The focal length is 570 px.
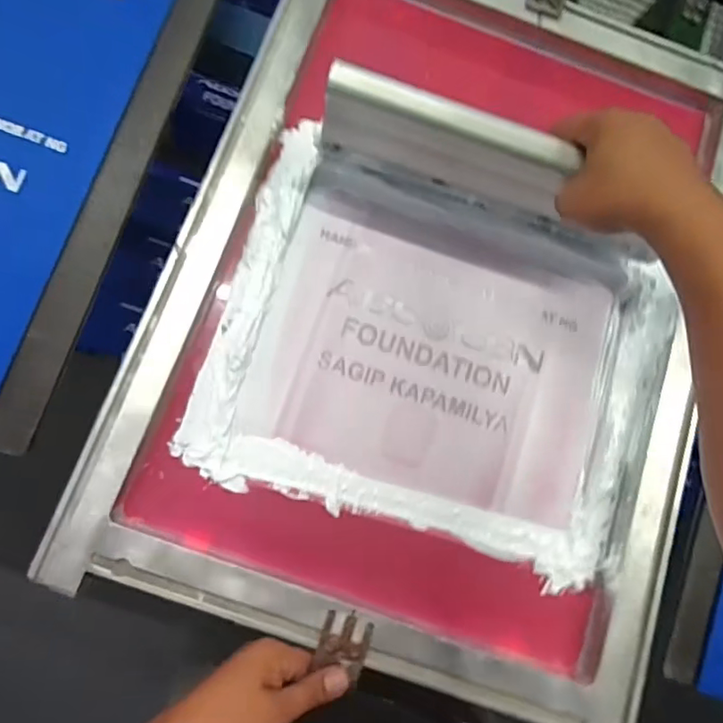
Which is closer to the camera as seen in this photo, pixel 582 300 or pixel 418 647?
pixel 418 647

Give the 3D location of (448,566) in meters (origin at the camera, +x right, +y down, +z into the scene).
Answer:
(0.077, 0.181, 0.500)

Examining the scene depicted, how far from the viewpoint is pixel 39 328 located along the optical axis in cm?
50.1

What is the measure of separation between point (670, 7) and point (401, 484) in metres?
0.786

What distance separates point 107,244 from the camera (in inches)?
20.35

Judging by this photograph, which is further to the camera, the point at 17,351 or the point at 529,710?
the point at 17,351

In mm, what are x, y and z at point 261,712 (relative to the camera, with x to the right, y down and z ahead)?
(-68, 236, 375)

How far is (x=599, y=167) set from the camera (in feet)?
1.241

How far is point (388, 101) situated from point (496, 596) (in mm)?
408

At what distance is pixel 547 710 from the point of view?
0.447 m

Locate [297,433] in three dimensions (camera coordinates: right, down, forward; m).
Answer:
(-0.055, 0.062, 0.485)

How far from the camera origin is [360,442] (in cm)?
49.4

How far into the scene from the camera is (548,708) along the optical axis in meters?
0.447

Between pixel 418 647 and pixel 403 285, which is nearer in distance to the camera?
pixel 418 647

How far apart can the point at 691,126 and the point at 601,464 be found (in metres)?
0.373

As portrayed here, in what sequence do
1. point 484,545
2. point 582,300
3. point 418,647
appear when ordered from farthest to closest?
point 582,300, point 484,545, point 418,647

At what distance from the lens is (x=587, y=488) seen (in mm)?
507

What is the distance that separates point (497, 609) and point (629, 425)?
20.1 cm

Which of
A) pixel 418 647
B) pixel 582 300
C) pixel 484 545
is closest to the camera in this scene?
pixel 418 647

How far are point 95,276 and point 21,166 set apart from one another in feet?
0.406

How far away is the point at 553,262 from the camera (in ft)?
1.753

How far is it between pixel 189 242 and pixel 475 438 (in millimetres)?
300

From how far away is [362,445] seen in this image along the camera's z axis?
49.4 cm
